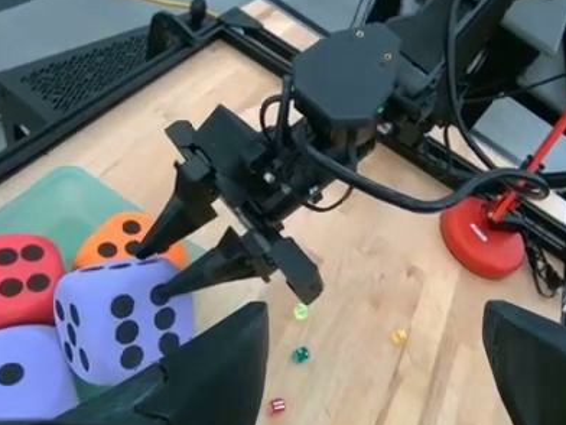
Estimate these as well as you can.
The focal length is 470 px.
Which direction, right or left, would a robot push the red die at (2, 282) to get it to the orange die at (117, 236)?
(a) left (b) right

(b) right

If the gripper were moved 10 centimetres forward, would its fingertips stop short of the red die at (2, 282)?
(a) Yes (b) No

(a) Yes

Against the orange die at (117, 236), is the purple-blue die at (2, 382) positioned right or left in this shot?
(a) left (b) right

(a) left

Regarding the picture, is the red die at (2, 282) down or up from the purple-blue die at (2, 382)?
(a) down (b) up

(b) up

